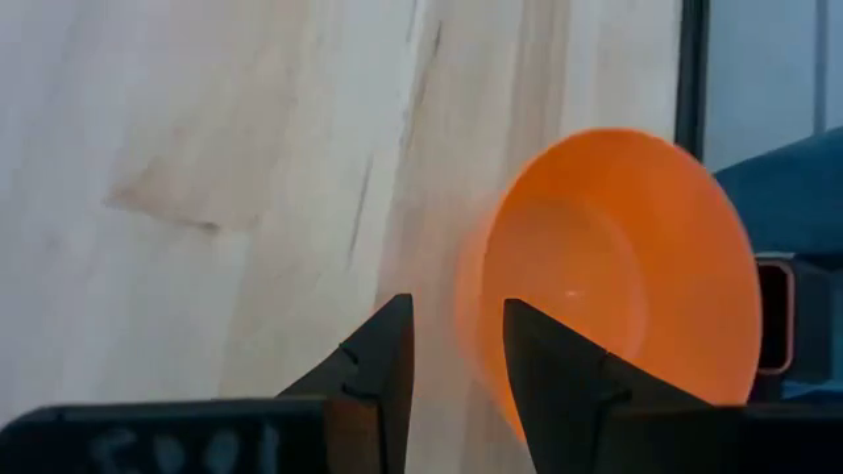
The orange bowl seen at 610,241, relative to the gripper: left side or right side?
right

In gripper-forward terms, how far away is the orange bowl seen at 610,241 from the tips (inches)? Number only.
3.3

